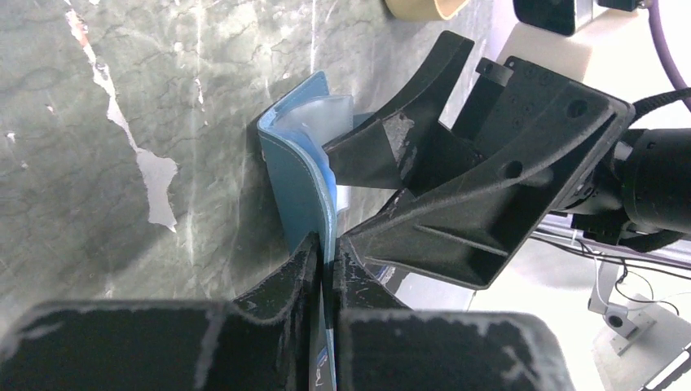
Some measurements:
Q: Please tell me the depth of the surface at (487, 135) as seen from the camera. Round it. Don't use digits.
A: seven inches
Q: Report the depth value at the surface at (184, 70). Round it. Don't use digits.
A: six inches
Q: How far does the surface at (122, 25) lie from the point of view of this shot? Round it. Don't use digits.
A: five inches
